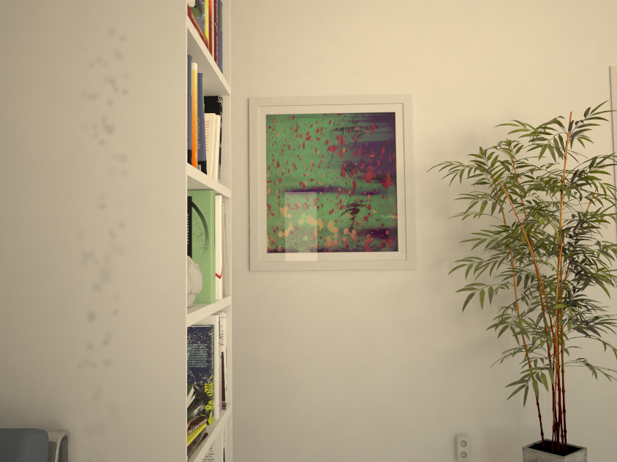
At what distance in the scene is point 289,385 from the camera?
322 centimetres

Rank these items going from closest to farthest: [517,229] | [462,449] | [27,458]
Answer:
[27,458] → [517,229] → [462,449]

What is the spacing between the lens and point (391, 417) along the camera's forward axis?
3.20m

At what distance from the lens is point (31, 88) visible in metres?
1.52

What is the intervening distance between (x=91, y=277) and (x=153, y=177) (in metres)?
0.27

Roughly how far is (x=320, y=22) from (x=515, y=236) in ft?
4.79

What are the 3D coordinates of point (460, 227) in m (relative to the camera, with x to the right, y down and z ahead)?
(0.75, -0.02, 3.22)

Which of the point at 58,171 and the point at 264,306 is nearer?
the point at 58,171

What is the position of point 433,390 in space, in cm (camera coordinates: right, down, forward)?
(61, 78, 320)

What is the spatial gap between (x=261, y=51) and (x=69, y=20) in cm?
183

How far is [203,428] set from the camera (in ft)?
5.81

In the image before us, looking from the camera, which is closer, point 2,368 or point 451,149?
point 2,368

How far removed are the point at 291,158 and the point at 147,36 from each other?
1.75m

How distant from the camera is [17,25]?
5.02 ft

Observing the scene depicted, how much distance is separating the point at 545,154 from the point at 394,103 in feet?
2.60

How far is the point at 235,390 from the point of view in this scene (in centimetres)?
323

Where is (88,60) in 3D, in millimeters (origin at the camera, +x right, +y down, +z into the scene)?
(-523, -404, 1522)

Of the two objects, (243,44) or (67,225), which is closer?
(67,225)

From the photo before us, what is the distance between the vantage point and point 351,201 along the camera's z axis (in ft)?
10.6

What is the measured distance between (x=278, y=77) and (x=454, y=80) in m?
0.89

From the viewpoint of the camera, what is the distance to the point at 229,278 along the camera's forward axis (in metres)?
2.19

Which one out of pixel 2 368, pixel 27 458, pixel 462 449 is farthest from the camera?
pixel 462 449

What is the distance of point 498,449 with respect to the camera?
3180 millimetres
